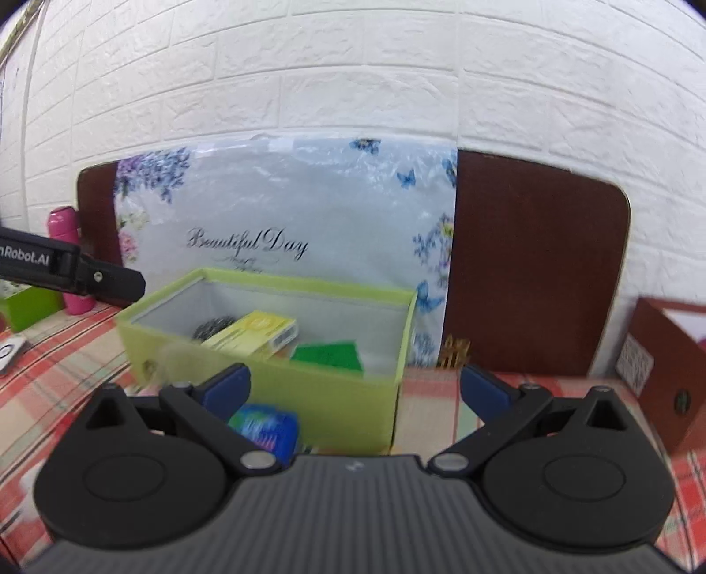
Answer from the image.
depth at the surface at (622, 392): 11 in
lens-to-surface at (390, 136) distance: 13 in
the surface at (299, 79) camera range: 13 in
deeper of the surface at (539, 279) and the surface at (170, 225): the surface at (170, 225)
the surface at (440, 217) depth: 12 in
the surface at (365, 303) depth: 14 in
